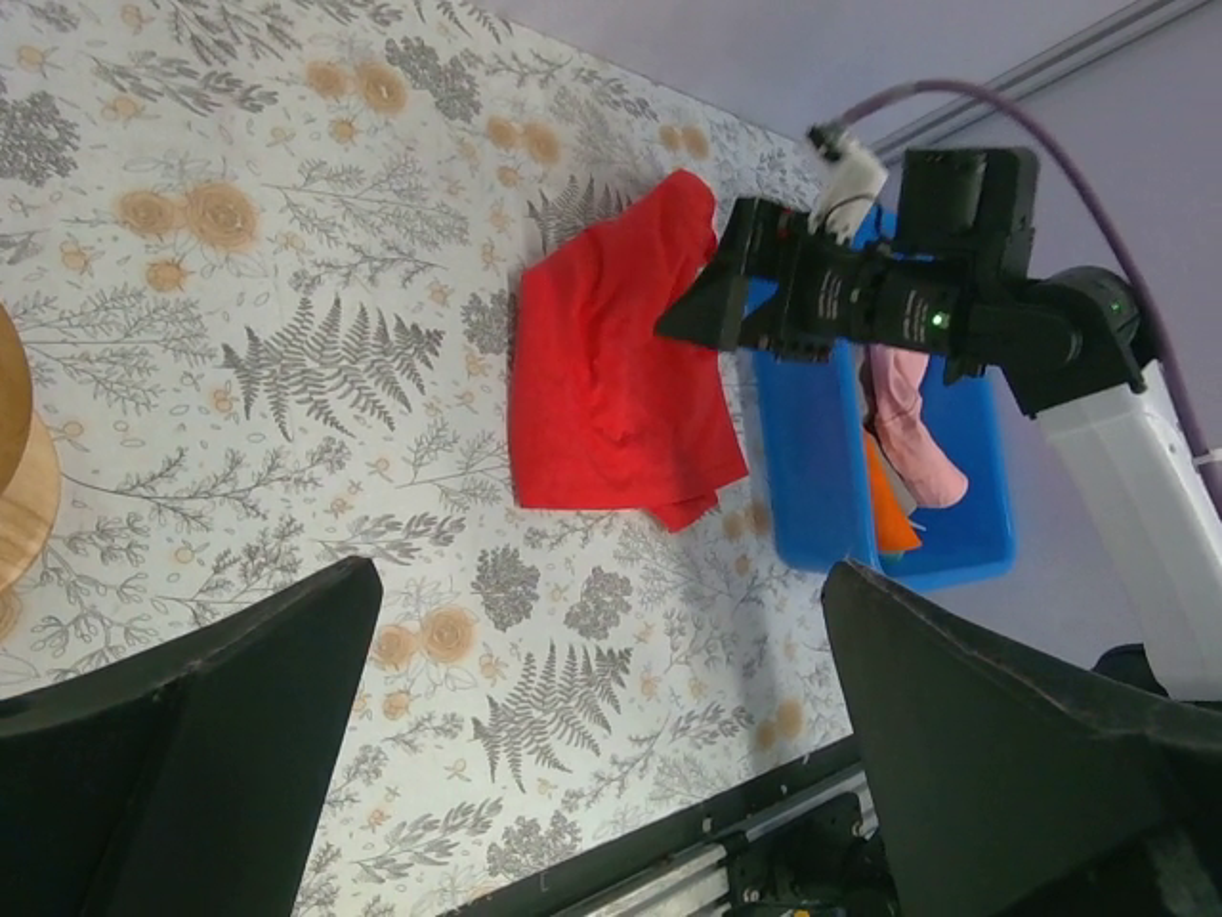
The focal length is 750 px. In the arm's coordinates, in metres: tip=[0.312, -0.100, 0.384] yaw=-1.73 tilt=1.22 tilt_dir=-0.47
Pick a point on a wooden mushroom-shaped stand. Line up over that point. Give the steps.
Wooden mushroom-shaped stand: at (35, 507)
Where the gripper would land: (192, 615)
Error right in the picture ≈ -0.082 m
Error up in the picture ≈ 0.052 m
Picture right, in the arm's axes = (cos(yaw), sin(yaw)) = (cos(-1.73), sin(-1.73)) = (-0.159, -0.987)
Picture up, in the arm's axes = (-sin(yaw), cos(yaw)) = (0.987, -0.159)
Move = error right × picture right + error up × picture up = -0.082 × (-0.159, -0.987) + 0.052 × (0.987, -0.159) = (0.064, 0.073) m
New position = tip + move = (0.312, -0.100) + (0.064, 0.073) = (0.376, -0.027) m
Length of the move = √(0.064² + 0.073²) = 0.097 m
Lined up before moving (within 0.02 m)? 0.097 ≥ 0.02, so no
